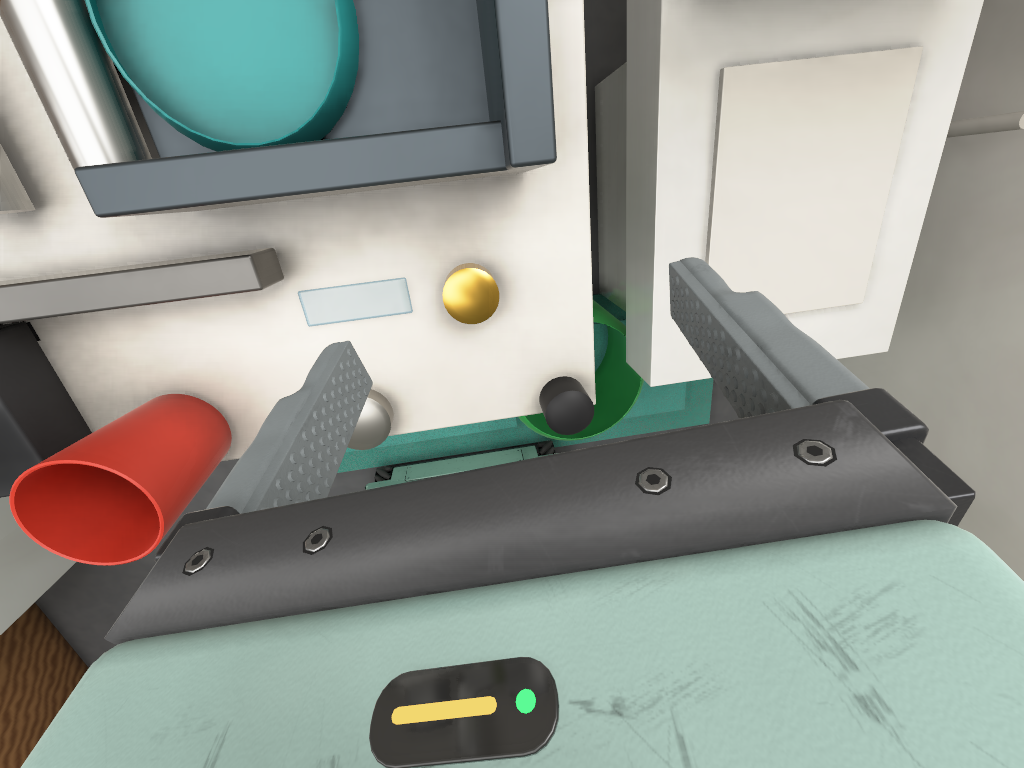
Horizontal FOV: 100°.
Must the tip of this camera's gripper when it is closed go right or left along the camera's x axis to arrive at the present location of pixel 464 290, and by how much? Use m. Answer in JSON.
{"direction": "left", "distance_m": 0.028}

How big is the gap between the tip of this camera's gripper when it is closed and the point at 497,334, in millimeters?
155

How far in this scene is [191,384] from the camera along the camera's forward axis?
29.6 centimetres

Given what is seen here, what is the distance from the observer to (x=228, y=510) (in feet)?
0.30

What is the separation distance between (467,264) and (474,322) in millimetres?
38

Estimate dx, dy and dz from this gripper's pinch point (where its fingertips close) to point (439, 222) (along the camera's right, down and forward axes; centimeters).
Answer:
(-4.4, -8.2, 12.0)

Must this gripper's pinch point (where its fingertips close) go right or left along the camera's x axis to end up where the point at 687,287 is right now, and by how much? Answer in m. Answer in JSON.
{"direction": "right", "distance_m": 0.052}

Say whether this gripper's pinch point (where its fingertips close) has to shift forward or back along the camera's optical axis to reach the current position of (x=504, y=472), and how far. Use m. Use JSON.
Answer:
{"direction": "back", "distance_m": 0.085}

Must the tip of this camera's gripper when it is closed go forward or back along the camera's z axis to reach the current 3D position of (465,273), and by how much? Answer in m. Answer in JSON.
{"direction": "forward", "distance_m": 0.114}

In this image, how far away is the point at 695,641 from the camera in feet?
0.14

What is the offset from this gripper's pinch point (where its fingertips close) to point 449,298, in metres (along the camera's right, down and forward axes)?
(-0.038, -0.034, 0.118)

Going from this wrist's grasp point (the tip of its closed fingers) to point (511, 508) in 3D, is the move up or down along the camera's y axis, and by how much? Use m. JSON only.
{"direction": "down", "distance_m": 0.038}

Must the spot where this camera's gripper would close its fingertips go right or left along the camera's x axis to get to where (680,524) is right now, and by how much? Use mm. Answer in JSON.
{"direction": "right", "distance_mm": 22}

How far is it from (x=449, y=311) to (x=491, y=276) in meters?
0.04

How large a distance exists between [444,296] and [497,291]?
3.4 cm

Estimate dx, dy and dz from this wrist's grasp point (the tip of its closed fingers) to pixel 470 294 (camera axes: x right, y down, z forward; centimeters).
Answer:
(-2.5, -3.6, 11.9)

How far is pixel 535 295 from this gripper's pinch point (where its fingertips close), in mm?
153

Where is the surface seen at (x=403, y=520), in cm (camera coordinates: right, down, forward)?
(-1.6, 2.0, 6.4)

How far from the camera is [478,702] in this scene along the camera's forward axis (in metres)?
0.04

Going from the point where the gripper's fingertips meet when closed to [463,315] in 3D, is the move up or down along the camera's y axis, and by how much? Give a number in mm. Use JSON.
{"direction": "up", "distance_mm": 24}
